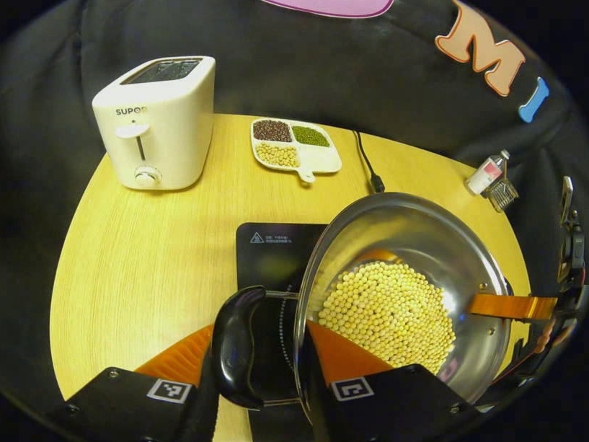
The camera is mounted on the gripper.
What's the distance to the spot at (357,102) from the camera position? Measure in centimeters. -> about 41.3 centimetres
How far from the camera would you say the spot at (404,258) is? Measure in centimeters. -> about 24.4 centimetres
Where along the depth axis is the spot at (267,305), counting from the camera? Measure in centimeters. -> about 17.7 centimetres
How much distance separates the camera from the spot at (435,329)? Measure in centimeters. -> about 20.5 centimetres
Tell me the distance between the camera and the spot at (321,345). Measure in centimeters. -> about 10.5 centimetres
